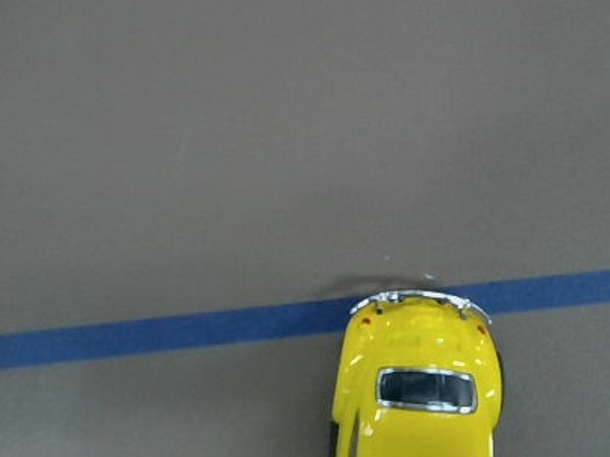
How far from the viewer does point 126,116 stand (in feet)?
0.716

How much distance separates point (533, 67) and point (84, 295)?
15.4 centimetres

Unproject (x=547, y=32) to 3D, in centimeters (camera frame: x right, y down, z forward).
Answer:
(7.7, -6.3, 21.5)

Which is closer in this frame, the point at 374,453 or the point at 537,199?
the point at 374,453

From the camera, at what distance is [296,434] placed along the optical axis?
0.688 ft

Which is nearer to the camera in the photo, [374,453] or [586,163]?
[374,453]

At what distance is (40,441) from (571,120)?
0.185 meters

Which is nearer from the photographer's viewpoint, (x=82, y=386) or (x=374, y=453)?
(x=374, y=453)

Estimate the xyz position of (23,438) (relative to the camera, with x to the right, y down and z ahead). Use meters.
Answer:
(-0.080, 0.060, 0.213)

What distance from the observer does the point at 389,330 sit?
18.0 centimetres

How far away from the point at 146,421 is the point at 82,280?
0.045 m

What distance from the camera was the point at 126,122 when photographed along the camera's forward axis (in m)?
0.218

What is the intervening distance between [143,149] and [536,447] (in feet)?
0.491

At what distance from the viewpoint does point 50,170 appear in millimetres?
218

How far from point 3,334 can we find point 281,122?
0.102 meters

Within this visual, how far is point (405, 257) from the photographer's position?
0.212m

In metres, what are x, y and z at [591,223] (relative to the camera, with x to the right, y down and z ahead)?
(0.089, -0.001, 0.211)

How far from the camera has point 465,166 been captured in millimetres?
213

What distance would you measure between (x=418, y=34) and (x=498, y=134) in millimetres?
41

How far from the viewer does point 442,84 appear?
0.705 feet

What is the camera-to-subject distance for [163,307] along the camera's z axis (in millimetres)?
214
